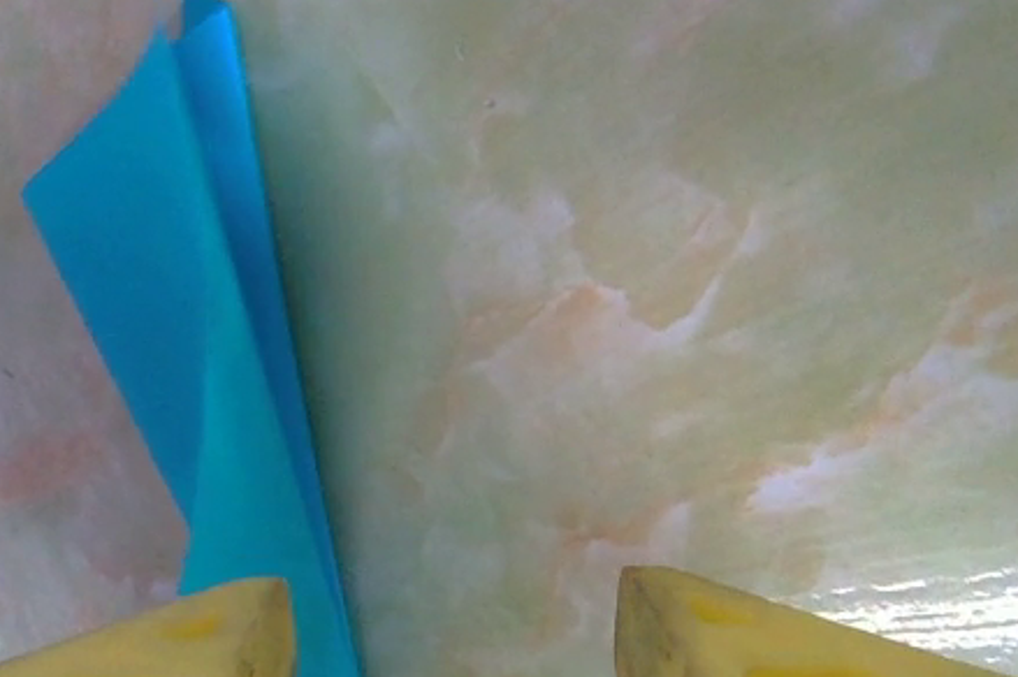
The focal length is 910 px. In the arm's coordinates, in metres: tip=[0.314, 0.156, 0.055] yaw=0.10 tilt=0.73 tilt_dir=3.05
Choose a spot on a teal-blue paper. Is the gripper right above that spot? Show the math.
Teal-blue paper: pixel (149, 209)
Going straight down, the gripper lands at: (661, 453)
Error right in the image: about -0.109 m
Error up in the image: about 0.020 m
Image right, in the arm's axes = (cos(yaw), sin(yaw)) = (cos(0.10), sin(0.10)) = (0.995, 0.100)
Image up, in the arm's axes = (-sin(yaw), cos(yaw)) = (-0.100, 0.995)
Move = error right * image right + error up * image up = -0.109 * (0.995, 0.100) + 0.020 * (-0.100, 0.995) = (-0.110, 0.009) m
New position = tip + move = (0.314, 0.156) + (-0.110, 0.009) = (0.204, 0.165) m
Distance to move = sqrt((-0.110)^2 + 0.009^2) = 0.110 m
Lined up (within 0.02 m)? 0.110 >= 0.02, so no
